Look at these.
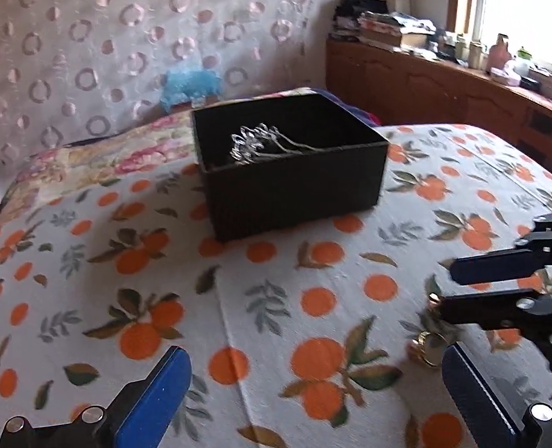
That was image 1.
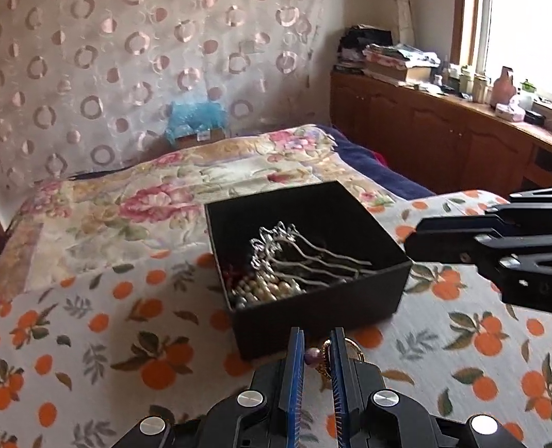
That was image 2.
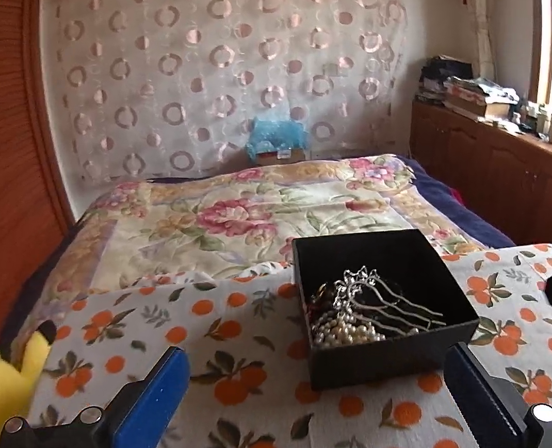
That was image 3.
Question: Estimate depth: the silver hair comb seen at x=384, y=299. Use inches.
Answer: 10.4 in, roughly.

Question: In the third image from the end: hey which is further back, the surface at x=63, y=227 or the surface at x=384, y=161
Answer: The surface at x=63, y=227, I'd say.

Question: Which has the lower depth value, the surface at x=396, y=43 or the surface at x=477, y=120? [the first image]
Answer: Pretty sure it's the surface at x=477, y=120.

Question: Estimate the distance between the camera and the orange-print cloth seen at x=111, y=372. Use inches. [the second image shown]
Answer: Estimated at 7.8 in.

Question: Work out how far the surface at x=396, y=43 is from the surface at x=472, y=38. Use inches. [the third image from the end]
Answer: About 21.8 in apart.

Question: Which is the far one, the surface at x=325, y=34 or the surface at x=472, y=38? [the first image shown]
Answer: Looks like the surface at x=325, y=34.

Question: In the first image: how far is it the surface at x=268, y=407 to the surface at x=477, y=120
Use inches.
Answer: Looks like 58.5 in.

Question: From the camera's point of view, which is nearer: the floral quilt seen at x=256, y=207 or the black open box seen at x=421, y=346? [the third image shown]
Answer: The nearer one is the black open box.

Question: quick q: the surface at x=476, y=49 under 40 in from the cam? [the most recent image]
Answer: no

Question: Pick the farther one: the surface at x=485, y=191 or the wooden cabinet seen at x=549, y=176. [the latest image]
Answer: The surface at x=485, y=191 lies farther out.

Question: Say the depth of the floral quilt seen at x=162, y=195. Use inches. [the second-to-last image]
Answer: 41.3 in from the camera.

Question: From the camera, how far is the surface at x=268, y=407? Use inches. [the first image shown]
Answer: Estimated at 5.1 in.

